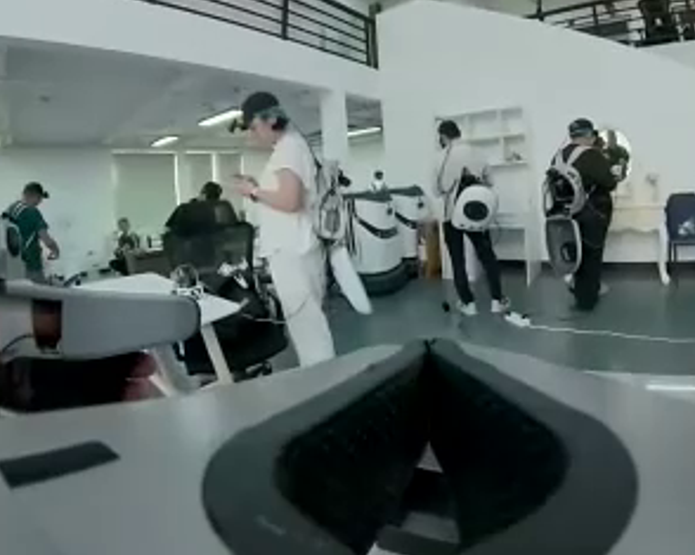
the spot at pixel [213, 53] vs the spot at pixel [400, 209] closest:
The spot at pixel [213, 53].
shallower of the spot at pixel [438, 95] and the spot at pixel [173, 55]:
The spot at pixel [173, 55].
the spot at pixel [672, 350] depth estimate:
1.74 metres.
the spot at pixel [544, 258] camera range:
3.58 metres.
measured depth of the spot at pixel [280, 296]:
1.88 metres.
estimated 3D distance, the spot at pixel [544, 258] to the spot at pixel [672, 350]:
1.99 metres.
